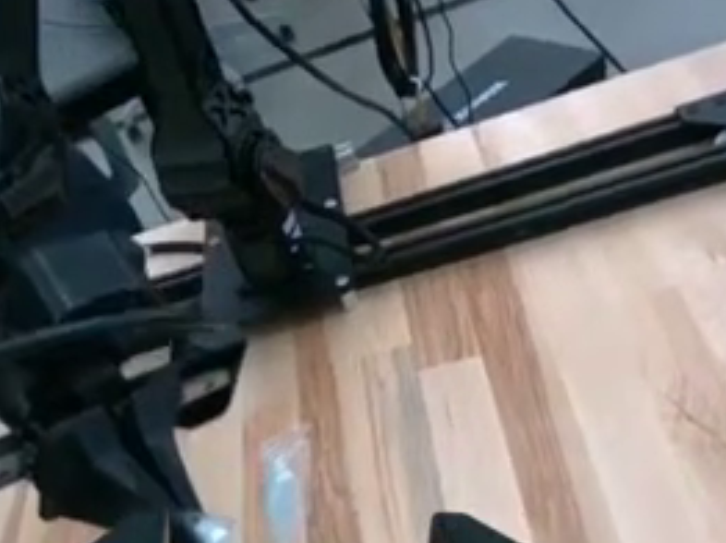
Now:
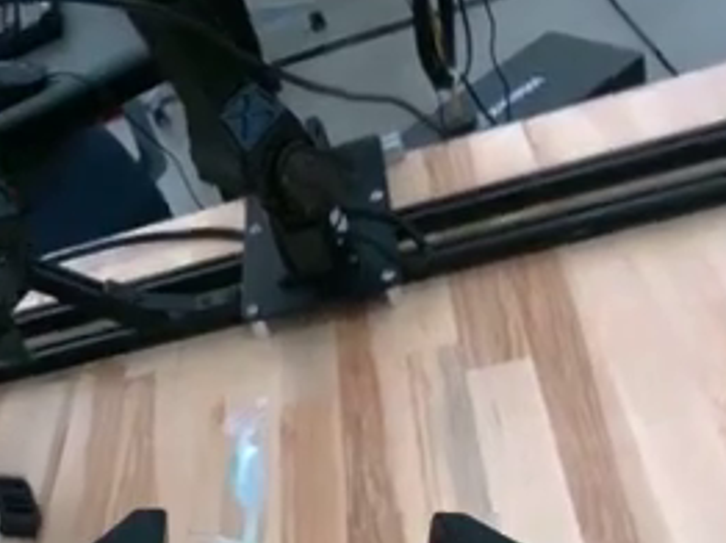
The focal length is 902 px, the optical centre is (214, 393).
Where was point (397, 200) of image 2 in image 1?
[350, 207]
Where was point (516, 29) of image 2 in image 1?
[474, 36]
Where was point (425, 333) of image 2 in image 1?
[379, 336]
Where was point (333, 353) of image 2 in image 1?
[292, 359]
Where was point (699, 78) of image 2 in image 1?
[638, 78]
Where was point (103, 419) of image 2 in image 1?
hidden
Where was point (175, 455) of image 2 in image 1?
hidden
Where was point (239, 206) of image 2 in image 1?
[199, 222]
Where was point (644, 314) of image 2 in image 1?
[587, 308]
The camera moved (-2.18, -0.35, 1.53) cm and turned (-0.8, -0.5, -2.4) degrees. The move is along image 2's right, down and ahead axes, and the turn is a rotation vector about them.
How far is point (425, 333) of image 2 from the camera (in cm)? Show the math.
Match in image 1: (379, 336)
Lens distortion: small
Corrected for the turn = (379, 336) rotated by (0.8, 0.5, 2.4) degrees = (390, 330)
Disparity in x = 390 - 425 = -35 px
Pixels from centre = 390 - 214 = 176 px
Depth = (focal length * move right - pixels from centre * move ahead) / disparity = (902 * (-2.18) - 176 * 1.53) / (-35) = (-1966.36 - 269.28) / (-35) = -2235.64 / (-35) = 63.9 cm
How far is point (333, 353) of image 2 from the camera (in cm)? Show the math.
Match in image 1: (292, 359)
Lens distortion: small
Corrected for the turn = (292, 359) rotated by (0.8, 0.5, 2.4) degrees = (302, 350)
Disparity in x = 302 - 333 = -31 px
Pixels from centre = 302 - 214 = 88 px
Depth = (focal length * move right - pixels from centre * move ahead) / disparity = (902 * (-2.18) - 88 * 1.53) / (-31) = (-1966.36 - 134.64) / (-31) = -2101 / (-31) = 67.8 cm
